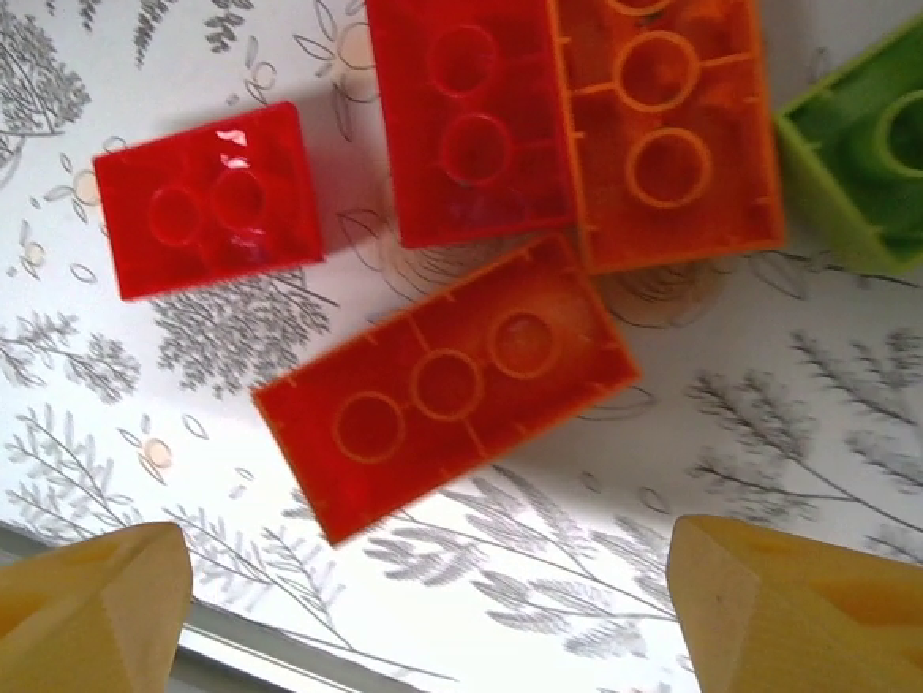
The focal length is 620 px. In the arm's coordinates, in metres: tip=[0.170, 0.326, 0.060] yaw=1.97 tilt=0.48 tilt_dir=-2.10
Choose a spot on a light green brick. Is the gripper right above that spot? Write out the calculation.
Light green brick: pixel (860, 155)
Spot straight below the gripper: (489, 459)
Gap right in the image ≈ 0.064 m
Gap up in the image ≈ 0.060 m
Image right, in the arm's axes = (cos(yaw), sin(yaw)) = (cos(1.97), sin(1.97)) = (-0.389, 0.921)
Image up, in the arm's axes = (-sin(yaw), cos(yaw)) = (-0.921, -0.389)
Move = gap right × image right + gap up × image up = 0.064 × (-0.389, 0.921) + 0.060 × (-0.921, -0.389) = (-0.080, 0.036) m
New position = tip + move = (0.170, 0.326) + (-0.080, 0.036) = (0.090, 0.362) m
Distance to move = √((-0.080)² + 0.036²) = 0.088 m
Lined up (within 0.02 m)? 0.088 ≥ 0.02, so no
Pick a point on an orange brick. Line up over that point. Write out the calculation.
Orange brick: pixel (664, 92)
Spot straight below the gripper: (489, 459)
Gap right in the image ≈ 0.034 m
Gap up in the image ≈ 0.071 m
Image right, in the arm's axes = (cos(yaw), sin(yaw)) = (cos(1.97), sin(1.97)) = (-0.389, 0.921)
Image up, in the arm's axes = (-sin(yaw), cos(yaw)) = (-0.921, -0.389)
Move = gap right × image right + gap up × image up = 0.034 × (-0.389, 0.921) + 0.071 × (-0.921, -0.389) = (-0.079, 0.004) m
New position = tip + move = (0.170, 0.326) + (-0.079, 0.004) = (0.091, 0.330) m
Distance to move = √((-0.079)² + 0.004²) = 0.079 m
Already lined up (within 0.02 m)? 0.079 ≥ 0.02, so no
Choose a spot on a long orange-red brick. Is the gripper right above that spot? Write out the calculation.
Long orange-red brick: pixel (441, 391)
Spot straight below the gripper: (489, 459)
Gap right in the image ≈ -0.004 m
Gap up in the image ≈ 0.020 m
Image right, in the arm's axes = (cos(yaw), sin(yaw)) = (cos(1.97), sin(1.97)) = (-0.389, 0.921)
Image up, in the arm's axes = (-sin(yaw), cos(yaw)) = (-0.921, -0.389)
Move = gap right × image right + gap up × image up = -0.004 × (-0.389, 0.921) + 0.020 × (-0.921, -0.389) = (-0.017, -0.011) m
New position = tip + move = (0.170, 0.326) + (-0.017, -0.011) = (0.153, 0.315) m
Distance to move = √((-0.017)² + (-0.011)²) = 0.02025 m
Lined up (within 0.02 m)? 0.02025 ≥ 0.02, so no
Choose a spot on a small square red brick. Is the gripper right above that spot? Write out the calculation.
Small square red brick: pixel (206, 201)
Spot straight below the gripper: (489, 459)
Gap right in the image ≈ -0.054 m
Gap up in the image ≈ 0.057 m
Image right, in the arm's axes = (cos(yaw), sin(yaw)) = (cos(1.97), sin(1.97)) = (-0.389, 0.921)
Image up, in the arm's axes = (-sin(yaw), cos(yaw)) = (-0.921, -0.389)
Move = gap right × image right + gap up × image up = -0.054 × (-0.389, 0.921) + 0.057 × (-0.921, -0.389) = (-0.031, -0.072) m
New position = tip + move = (0.170, 0.326) + (-0.031, -0.072) = (0.139, 0.254) m
Distance to move = √((-0.031)² + (-0.072)²) = 0.078 m
Lined up (within 0.02 m)? 0.078 ≥ 0.02, so no
